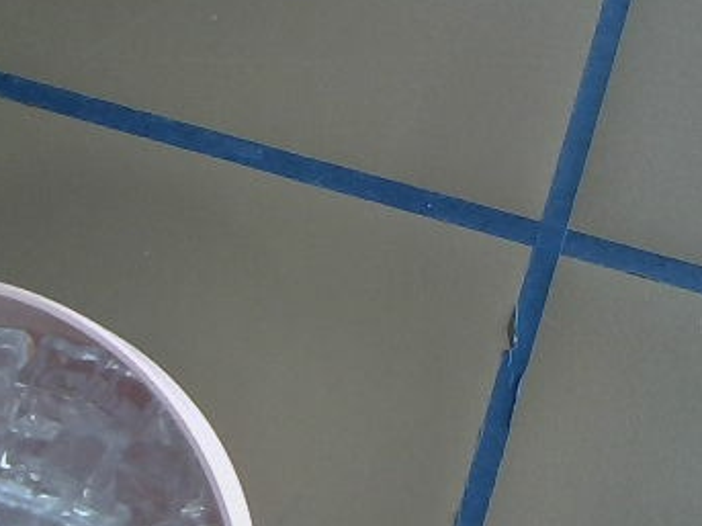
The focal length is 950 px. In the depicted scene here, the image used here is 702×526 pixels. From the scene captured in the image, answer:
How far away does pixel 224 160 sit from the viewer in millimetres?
378

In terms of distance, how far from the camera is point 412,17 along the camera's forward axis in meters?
0.368

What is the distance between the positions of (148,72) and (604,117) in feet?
0.597

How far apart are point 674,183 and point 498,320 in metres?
0.085

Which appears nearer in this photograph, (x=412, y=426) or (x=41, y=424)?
(x=41, y=424)

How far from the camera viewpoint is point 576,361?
34.9 centimetres

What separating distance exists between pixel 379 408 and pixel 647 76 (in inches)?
6.40

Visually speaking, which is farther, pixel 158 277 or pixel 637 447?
pixel 158 277

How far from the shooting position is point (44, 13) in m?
0.395

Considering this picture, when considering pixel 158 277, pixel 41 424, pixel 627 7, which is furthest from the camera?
pixel 158 277

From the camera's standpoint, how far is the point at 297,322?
36.8 cm

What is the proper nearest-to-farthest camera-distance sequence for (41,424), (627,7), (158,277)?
(41,424) < (627,7) < (158,277)

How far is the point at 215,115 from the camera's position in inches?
14.93

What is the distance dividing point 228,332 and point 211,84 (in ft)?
0.322

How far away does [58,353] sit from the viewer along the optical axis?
33.5cm

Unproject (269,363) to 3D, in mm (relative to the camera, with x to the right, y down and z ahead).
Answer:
(-31, 38, 369)

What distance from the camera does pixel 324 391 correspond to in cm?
36.5

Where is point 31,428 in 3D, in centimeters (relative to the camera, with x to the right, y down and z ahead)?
(-10.4, 5.4, 32.9)

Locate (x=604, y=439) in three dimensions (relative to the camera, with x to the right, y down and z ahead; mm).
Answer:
(93, 65, 346)

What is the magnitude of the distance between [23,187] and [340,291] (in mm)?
135

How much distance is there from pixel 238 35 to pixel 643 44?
16.0 centimetres

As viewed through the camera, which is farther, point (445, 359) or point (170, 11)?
point (170, 11)

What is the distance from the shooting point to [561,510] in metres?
0.347
